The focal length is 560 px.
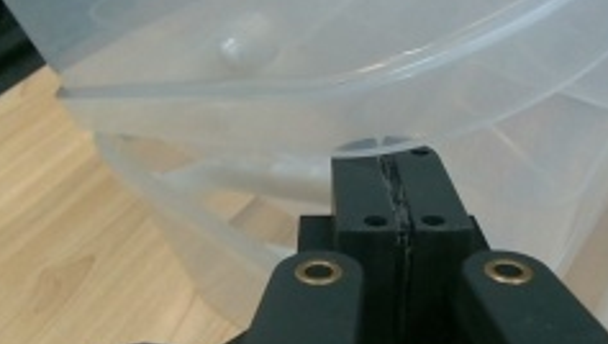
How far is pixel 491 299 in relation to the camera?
0.224 ft

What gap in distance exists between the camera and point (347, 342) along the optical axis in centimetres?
6.3

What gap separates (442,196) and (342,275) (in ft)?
0.090

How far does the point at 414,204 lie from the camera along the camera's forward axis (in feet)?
0.299

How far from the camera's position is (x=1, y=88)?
1622 mm

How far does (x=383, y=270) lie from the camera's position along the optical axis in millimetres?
85

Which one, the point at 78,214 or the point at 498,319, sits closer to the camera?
the point at 498,319

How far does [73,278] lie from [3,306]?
0.115ft

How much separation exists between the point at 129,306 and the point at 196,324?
3.7 cm

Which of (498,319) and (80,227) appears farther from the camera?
(80,227)

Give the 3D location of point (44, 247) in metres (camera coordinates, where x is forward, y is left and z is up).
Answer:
(0.310, 0.140, -0.042)

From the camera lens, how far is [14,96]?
417 mm

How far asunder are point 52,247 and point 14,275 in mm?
23

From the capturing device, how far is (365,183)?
0.327 feet

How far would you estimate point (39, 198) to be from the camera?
13.31 inches

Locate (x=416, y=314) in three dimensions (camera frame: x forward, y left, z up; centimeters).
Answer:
(8.6, -1.8, -2.2)

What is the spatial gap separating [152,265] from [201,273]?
4.0 cm

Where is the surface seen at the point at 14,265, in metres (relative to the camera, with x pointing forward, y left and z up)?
(0.305, 0.154, -0.050)

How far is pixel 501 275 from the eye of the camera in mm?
75

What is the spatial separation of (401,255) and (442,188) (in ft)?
0.054
